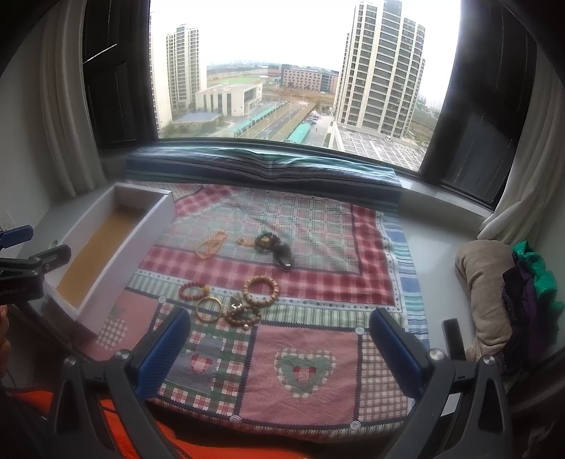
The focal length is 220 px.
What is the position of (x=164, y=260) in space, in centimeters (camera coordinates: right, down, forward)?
(-32.5, 4.7, 55.6)

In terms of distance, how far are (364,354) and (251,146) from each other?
80.8 centimetres

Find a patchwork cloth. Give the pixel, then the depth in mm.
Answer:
(318,230), 675 mm

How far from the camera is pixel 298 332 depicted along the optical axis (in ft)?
1.49

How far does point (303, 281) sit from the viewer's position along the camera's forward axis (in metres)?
0.55

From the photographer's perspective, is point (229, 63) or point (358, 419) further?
point (229, 63)

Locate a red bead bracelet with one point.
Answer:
[192,290]

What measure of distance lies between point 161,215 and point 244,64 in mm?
647

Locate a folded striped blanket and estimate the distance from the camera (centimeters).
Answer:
(265, 170), 74.9 centimeters

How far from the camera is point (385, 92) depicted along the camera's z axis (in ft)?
2.01

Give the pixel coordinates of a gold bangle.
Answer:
(209, 309)

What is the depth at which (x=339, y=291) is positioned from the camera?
532 mm

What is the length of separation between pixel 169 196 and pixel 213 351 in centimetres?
47.0

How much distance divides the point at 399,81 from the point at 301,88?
15.47 inches

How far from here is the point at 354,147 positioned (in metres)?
0.81

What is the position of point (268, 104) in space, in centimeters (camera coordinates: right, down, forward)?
(-4.0, -55.5, 73.7)

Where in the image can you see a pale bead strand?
(211, 244)

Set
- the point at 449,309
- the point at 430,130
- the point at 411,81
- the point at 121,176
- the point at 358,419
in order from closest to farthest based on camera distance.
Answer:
1. the point at 358,419
2. the point at 449,309
3. the point at 411,81
4. the point at 430,130
5. the point at 121,176

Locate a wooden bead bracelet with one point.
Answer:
(261, 287)

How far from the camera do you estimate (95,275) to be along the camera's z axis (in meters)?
0.48

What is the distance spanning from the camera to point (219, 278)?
0.54 m

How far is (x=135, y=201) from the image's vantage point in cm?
66.6
